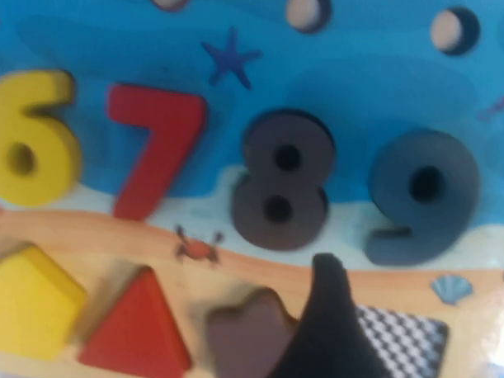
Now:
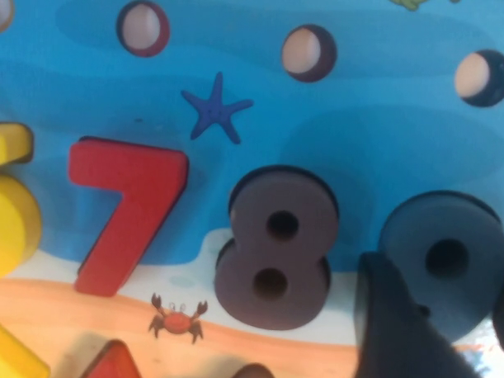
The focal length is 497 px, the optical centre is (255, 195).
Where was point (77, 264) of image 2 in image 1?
[112, 196]
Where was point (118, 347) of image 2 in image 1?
[146, 272]
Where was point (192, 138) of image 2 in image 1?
[210, 84]
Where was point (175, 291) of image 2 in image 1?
[196, 221]
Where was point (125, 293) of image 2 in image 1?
[154, 223]
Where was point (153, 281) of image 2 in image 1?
[176, 213]
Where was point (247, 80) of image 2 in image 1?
[257, 34]
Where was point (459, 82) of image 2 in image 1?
[435, 36]
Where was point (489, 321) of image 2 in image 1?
[465, 238]
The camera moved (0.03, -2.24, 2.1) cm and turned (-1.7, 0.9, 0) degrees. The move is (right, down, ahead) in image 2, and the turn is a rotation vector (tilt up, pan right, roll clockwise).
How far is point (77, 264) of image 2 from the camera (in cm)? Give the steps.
In image 1: (112, 196)
Lens distortion: small
Without the rotation = (112, 196) rotated by (1.7, -0.9, 0) degrees = (103, 181)
Shift in y = 181 − 264 = -83 px
Pixels from centre = 181 − 195 = -14 px
Depth = (focal length × move down − pixels from centre × move ahead) / shift = (497 × (-2.24) − (-14) × 2.1) / (-83) = (-1113.28 − (-29.4)) / (-83) = -1083.88 / (-83) = 13.1 cm
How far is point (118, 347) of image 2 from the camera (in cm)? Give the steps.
In image 1: (146, 272)
Lens distortion: small
Without the rotation = (146, 272) rotated by (1.7, -0.9, 0) degrees = (138, 257)
Shift in y = 257 − 347 = -90 px
Pixels from centre = 257 − 195 = 62 px
Depth = (focal length × move down − pixels from centre × move ahead) / shift = (497 × (-2.24) − 62 × 2.1) / (-90) = (-1113.28 − 130.2) / (-90) = -1243.48 / (-90) = 13.8 cm
